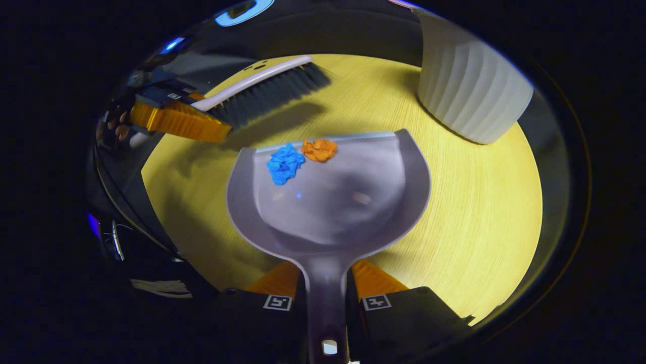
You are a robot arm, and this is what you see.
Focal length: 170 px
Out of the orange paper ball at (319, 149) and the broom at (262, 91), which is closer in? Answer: The broom is closest.
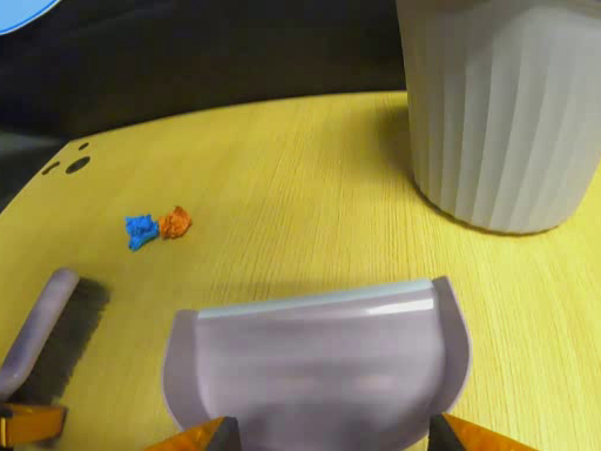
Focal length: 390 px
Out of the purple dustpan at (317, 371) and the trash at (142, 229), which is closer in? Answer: The purple dustpan is closest.
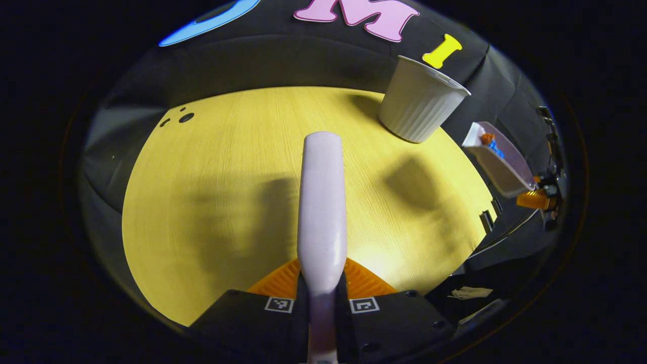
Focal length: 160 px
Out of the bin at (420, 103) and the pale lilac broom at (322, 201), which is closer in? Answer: The pale lilac broom is closest.
